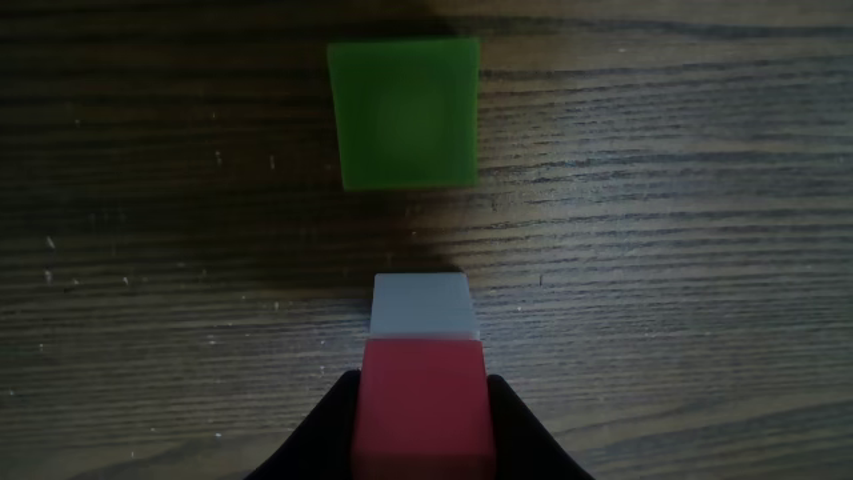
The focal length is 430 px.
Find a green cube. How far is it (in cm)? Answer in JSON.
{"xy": [404, 80], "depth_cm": 7.4}
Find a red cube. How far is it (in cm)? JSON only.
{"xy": [421, 439], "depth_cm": 7.4}
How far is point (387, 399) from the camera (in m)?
0.081
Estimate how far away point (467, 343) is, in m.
0.093
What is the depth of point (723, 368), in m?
0.145
